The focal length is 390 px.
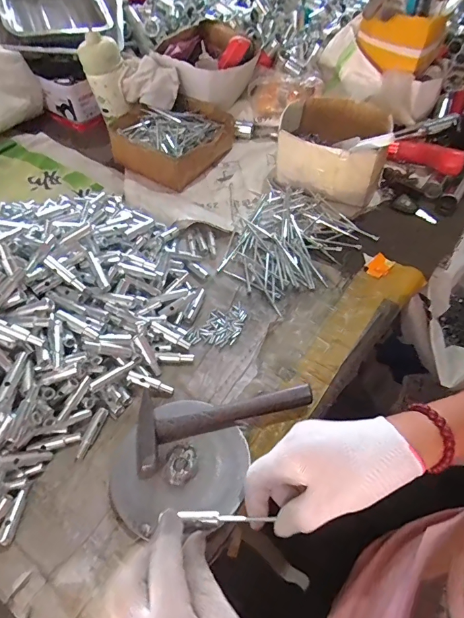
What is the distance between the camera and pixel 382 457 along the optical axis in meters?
0.298

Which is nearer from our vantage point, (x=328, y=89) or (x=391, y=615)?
(x=391, y=615)

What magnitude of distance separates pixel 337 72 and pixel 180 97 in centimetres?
29.4

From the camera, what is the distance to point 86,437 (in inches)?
15.27

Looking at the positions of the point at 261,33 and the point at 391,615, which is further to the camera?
the point at 261,33

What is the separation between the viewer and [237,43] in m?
0.692

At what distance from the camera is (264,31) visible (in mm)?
741

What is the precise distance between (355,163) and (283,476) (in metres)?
0.425

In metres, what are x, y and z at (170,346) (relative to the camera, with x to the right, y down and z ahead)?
(-0.070, 0.043, 0.450)

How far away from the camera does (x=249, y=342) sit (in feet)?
1.513

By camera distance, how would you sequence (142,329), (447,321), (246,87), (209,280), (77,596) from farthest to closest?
(447,321) > (246,87) > (209,280) > (142,329) > (77,596)

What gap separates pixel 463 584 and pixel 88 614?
28.1 cm

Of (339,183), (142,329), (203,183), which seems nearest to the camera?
(142,329)

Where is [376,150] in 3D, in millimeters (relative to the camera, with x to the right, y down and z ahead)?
(198, -218, 536)

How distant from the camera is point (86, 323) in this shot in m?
0.413

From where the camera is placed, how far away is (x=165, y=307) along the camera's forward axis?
0.476 m

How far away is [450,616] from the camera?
0.866 feet

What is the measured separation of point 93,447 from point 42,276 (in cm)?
18.7

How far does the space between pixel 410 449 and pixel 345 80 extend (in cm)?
67.5

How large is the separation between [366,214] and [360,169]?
0.085 metres

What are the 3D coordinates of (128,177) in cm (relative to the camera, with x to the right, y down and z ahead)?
(-16.5, -21.0, 62.9)

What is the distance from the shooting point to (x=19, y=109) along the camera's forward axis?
24.37 inches

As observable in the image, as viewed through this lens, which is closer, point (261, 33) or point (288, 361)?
point (288, 361)
